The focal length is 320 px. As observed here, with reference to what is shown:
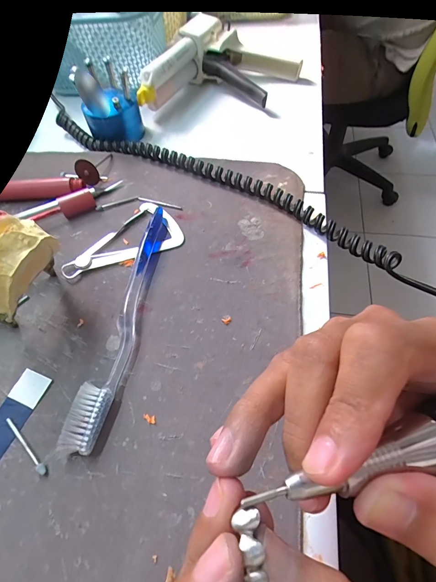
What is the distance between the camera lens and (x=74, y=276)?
250 millimetres

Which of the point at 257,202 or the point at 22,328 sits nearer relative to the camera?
the point at 22,328

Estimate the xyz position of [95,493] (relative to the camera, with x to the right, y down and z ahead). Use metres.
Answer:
(-0.065, 0.107, 0.169)

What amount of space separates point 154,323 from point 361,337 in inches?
6.08

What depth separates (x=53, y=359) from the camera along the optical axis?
21.4 centimetres

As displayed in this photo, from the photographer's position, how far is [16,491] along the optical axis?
17.2cm

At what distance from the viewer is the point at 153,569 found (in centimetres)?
15.1

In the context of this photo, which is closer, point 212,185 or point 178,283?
point 178,283

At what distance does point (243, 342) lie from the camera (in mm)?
212

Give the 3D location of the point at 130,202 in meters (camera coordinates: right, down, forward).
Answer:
(-0.082, -0.083, 0.299)

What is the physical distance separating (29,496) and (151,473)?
65mm

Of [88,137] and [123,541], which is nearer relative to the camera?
[123,541]

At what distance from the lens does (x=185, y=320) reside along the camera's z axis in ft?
0.74

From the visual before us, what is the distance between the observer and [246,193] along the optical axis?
293mm

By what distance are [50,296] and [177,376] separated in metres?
0.12

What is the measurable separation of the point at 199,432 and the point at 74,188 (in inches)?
9.51

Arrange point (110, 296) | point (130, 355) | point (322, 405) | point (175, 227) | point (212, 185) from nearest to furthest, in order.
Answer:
point (322, 405) < point (130, 355) < point (110, 296) < point (175, 227) < point (212, 185)

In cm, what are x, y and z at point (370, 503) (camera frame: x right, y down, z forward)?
(4.3, 5.9, 9.0)

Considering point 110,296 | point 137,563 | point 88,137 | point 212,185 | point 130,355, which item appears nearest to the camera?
point 137,563

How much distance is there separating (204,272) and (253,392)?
14.4cm

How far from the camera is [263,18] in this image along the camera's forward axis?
0.54 meters

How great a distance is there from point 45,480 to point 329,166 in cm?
145.8

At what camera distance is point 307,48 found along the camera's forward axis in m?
0.51
